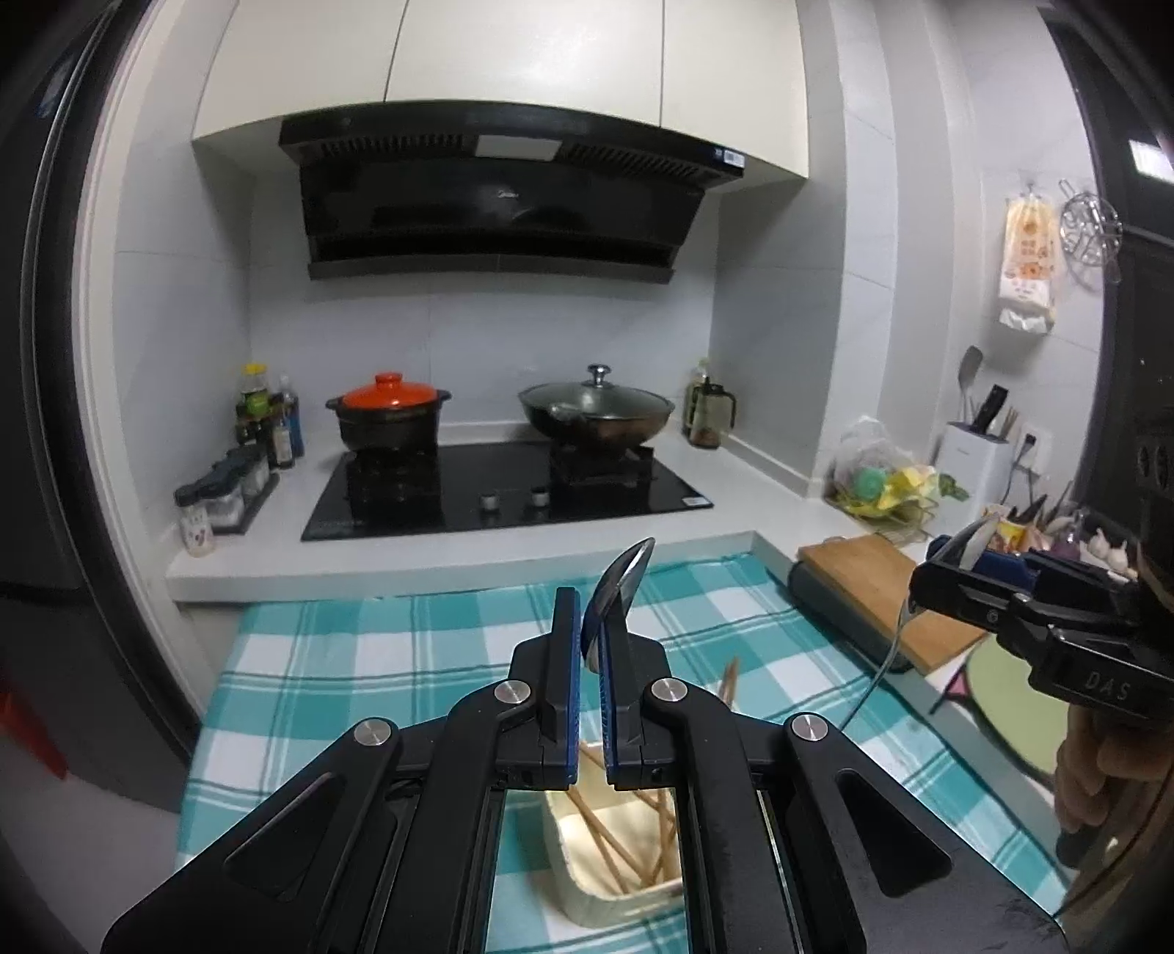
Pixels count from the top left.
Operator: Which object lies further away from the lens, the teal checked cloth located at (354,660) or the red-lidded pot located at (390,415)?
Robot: the red-lidded pot
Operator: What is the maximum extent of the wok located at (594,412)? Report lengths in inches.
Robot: 12.2 in
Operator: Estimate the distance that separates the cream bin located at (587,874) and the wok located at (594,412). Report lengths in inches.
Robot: 28.1 in
